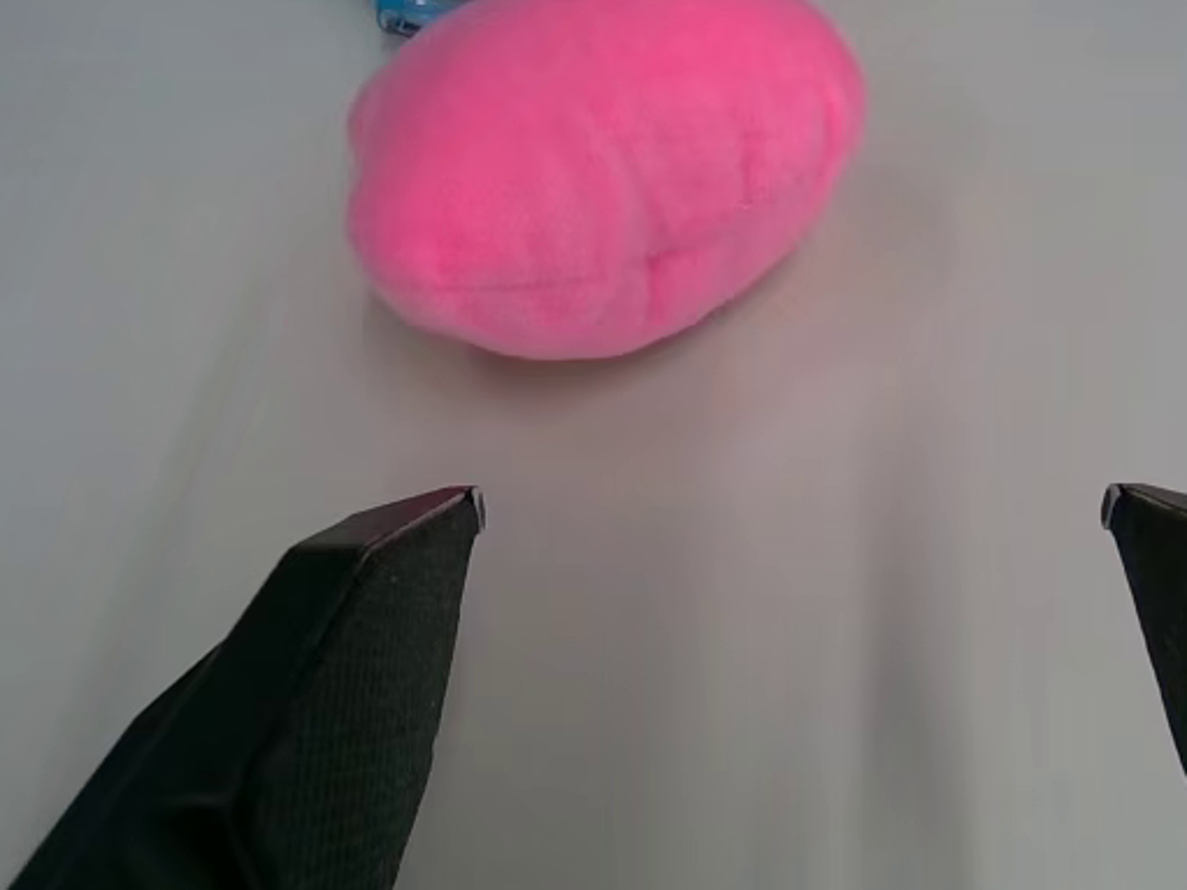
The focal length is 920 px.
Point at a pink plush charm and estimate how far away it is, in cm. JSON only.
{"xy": [612, 135], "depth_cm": 14.2}
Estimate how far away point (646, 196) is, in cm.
14.5
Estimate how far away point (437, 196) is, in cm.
13.8
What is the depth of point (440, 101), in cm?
14.2
